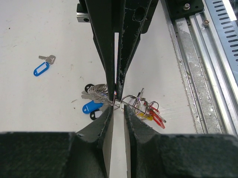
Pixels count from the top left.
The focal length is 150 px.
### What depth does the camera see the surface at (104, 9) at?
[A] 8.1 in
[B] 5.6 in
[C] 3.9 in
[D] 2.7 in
C

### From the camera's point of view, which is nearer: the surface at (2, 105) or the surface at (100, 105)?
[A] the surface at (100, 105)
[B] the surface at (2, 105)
A

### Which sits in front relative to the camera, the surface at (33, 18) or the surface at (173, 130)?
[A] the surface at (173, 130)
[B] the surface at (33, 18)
A

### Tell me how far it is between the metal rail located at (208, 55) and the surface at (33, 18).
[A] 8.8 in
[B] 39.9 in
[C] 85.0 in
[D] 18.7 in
D

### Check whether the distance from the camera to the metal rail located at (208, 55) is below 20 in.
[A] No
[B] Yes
B

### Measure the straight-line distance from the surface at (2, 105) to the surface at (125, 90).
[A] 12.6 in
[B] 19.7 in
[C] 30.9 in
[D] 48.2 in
A

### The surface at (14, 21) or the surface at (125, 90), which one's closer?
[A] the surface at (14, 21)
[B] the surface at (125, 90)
B

